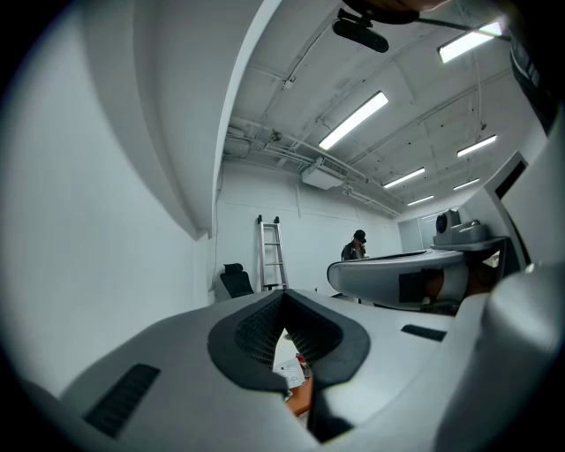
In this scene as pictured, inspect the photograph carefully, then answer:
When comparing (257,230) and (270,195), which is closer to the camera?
(257,230)

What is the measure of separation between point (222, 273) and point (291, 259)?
1.410 meters

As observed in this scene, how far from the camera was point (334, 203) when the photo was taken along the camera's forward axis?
398.3cm

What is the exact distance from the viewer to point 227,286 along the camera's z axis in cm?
171.6

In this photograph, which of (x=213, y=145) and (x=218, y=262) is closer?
(x=213, y=145)

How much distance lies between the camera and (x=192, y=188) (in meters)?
0.575

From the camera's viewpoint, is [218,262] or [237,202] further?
[237,202]

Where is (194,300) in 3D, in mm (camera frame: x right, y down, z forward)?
(-899, 755, 1095)

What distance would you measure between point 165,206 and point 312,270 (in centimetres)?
299.9

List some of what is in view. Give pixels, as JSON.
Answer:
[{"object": "white packet", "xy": [287, 372]}, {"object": "tray", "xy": [304, 398]}]

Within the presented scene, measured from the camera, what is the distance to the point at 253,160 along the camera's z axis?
109.84 inches

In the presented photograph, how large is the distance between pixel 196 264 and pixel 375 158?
15.062ft

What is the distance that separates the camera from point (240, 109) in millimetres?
1547

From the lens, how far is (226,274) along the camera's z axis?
1.861 metres

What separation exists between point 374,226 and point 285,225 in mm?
4495

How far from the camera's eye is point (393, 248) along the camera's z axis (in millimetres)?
5799

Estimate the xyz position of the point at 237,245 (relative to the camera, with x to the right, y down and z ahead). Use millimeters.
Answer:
(-826, 352, 2275)

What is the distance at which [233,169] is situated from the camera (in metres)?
2.584
